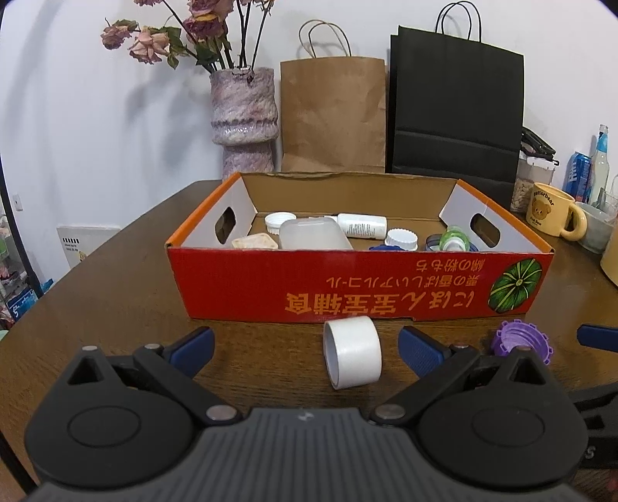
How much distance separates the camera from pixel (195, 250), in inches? That's 7.6 in.
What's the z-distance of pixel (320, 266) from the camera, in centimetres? Depth: 19.7 cm.
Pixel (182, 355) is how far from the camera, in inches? 4.1 in, roughly.
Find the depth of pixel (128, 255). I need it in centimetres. Maybe 33.3 cm.
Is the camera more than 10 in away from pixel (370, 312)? no
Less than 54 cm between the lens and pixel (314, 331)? yes
